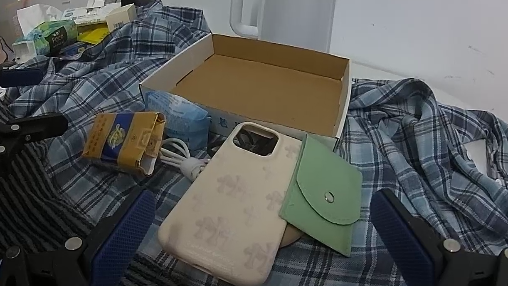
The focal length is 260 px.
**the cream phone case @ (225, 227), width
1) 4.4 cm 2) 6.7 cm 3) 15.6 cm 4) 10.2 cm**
2

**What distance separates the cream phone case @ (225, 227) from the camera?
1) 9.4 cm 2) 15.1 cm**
2

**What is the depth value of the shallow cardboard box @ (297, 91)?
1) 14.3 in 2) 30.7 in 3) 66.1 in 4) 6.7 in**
1

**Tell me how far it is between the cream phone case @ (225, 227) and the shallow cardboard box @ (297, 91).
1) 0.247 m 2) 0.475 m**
1

